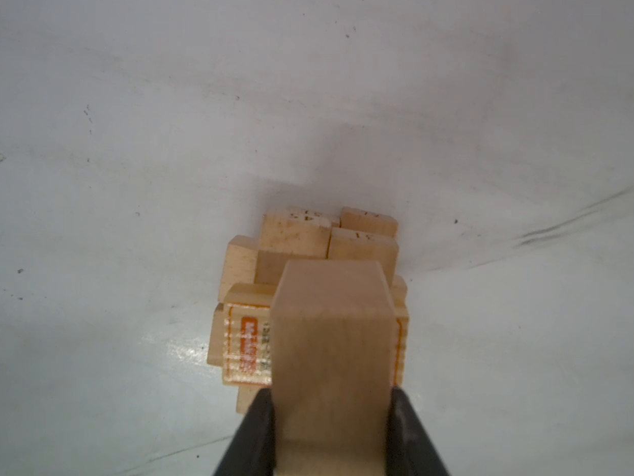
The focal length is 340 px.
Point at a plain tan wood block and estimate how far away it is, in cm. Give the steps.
Position in the image: (331, 314)
Edge pixels: (271, 387), (391, 387)
Size in the image = 391 - 271 = 120 px
Physical size ~ 2.9 cm
Depth = focal length * physical size / size in the image = 340 * 2.9 / 120 = 8.2 cm
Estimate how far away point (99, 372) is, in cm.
18.0
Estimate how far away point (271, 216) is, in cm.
12.0
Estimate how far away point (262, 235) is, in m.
0.121
